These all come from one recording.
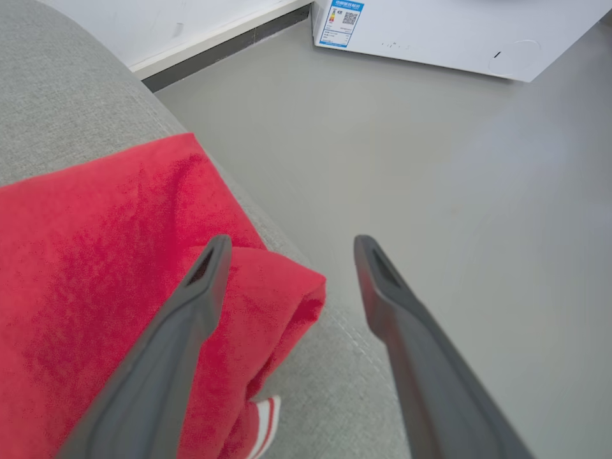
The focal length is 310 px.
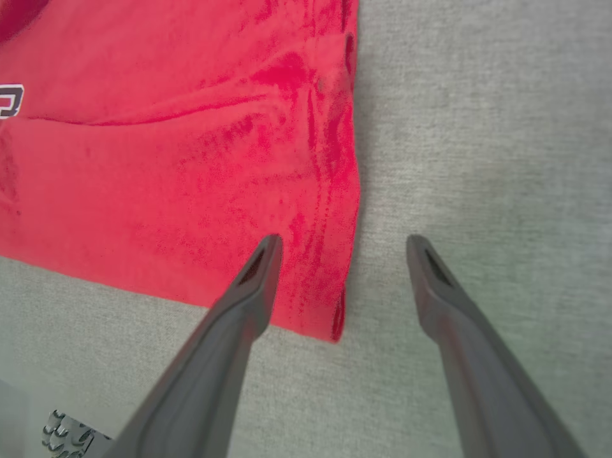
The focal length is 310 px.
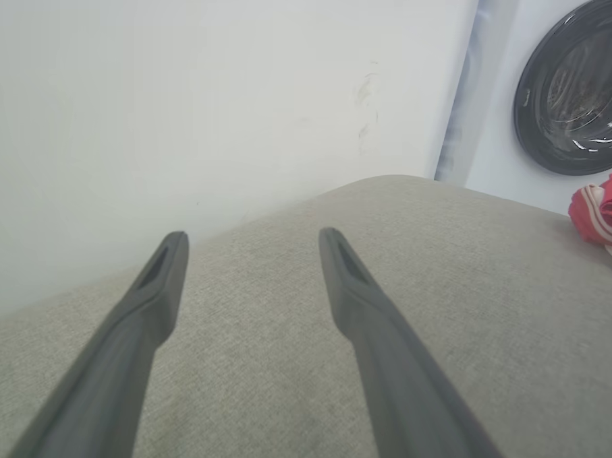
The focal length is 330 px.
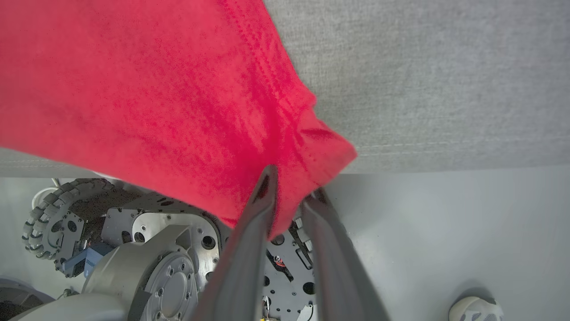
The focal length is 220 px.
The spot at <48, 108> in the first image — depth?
17.7 cm
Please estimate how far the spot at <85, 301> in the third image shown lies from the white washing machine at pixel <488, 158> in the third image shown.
116.1 cm
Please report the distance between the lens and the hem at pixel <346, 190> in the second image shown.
12.6 cm
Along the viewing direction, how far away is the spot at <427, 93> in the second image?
11.6 cm
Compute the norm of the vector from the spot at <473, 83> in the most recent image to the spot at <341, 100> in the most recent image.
6.3 cm
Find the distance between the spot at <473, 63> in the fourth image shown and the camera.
10.0 cm
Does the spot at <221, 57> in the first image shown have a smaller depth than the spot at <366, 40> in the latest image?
no
